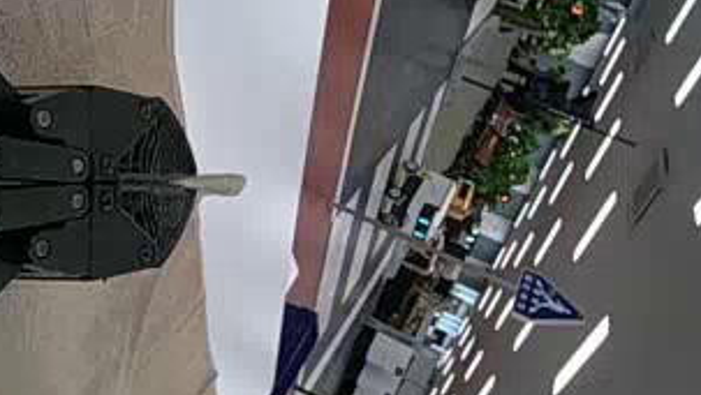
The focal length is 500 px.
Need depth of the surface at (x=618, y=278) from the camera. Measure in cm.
around 529.7cm

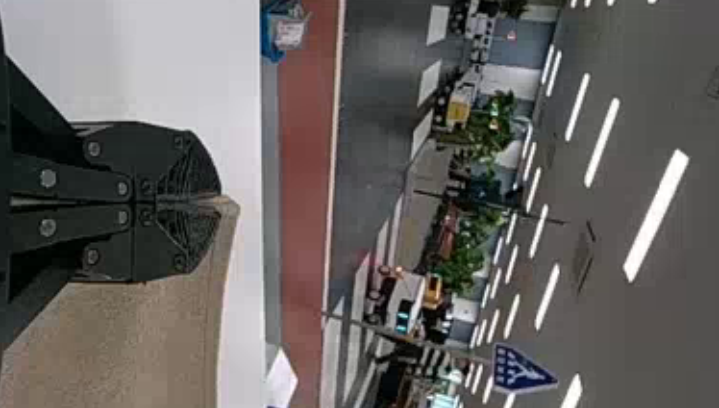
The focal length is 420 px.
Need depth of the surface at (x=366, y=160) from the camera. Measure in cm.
around 421.9cm

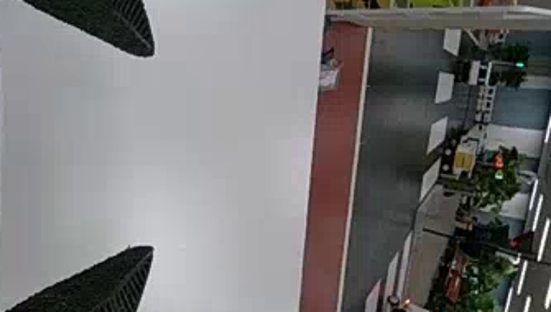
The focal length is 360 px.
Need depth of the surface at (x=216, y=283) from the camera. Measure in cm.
around 44.5cm

